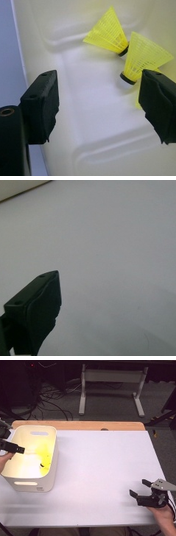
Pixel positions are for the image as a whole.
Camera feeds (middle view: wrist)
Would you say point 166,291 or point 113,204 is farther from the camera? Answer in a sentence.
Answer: Of point 166,291 and point 113,204, the one with the larger depth is point 113,204.
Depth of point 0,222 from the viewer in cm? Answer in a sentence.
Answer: The camera depth at point 0,222 is 29.5 centimeters.
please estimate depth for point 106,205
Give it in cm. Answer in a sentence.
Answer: From where the picture was taken, point 106,205 is about 28.1 centimeters away.
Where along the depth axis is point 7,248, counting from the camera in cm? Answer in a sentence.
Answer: The camera sees point 7,248 at a depth of 23.5 centimeters.
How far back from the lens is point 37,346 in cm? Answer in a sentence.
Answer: The distance between the lens and point 37,346 is 7.1 centimeters.
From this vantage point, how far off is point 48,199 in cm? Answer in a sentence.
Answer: Point 48,199 lies at roughly 33.6 centimeters from the camera.
